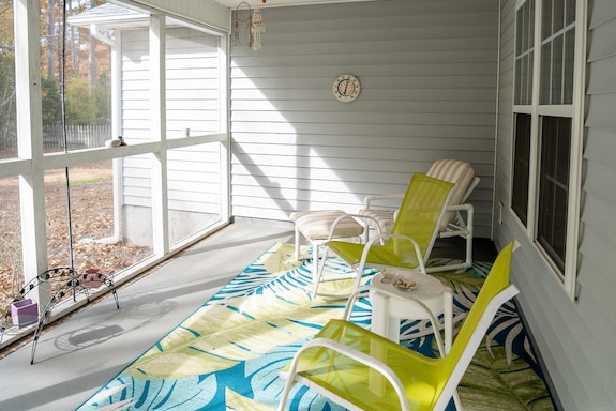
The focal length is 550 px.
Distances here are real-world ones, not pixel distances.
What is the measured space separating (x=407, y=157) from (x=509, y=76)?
4.83ft

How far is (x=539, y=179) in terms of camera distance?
330cm

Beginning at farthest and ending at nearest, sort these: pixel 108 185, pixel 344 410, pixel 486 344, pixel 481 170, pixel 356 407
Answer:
pixel 481 170, pixel 108 185, pixel 486 344, pixel 344 410, pixel 356 407

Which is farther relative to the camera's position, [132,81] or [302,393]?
[132,81]

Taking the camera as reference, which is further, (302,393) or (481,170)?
(481,170)

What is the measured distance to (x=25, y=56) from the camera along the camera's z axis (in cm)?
335

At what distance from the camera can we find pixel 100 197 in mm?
4456

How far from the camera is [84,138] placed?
406 centimetres

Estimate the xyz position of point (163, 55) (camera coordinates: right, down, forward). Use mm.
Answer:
(-1317, -1369, 4962)

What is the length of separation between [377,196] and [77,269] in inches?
111

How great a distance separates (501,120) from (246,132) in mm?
2896

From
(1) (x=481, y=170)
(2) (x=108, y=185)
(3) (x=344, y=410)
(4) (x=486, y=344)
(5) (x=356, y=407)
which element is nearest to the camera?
(5) (x=356, y=407)

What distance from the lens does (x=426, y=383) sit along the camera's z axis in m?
2.10

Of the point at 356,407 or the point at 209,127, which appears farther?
the point at 209,127

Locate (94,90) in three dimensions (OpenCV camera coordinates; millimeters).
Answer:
(-1647, -889, 4195)

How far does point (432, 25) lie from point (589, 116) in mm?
3855

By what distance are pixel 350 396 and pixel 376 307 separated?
0.90m

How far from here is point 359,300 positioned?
415 centimetres

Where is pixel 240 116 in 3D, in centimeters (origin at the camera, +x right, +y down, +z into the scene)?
(-82, -108, 659)

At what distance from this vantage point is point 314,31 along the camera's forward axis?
6.14 meters

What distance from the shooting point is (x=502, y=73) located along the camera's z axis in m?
5.32

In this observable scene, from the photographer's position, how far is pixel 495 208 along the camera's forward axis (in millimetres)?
5702
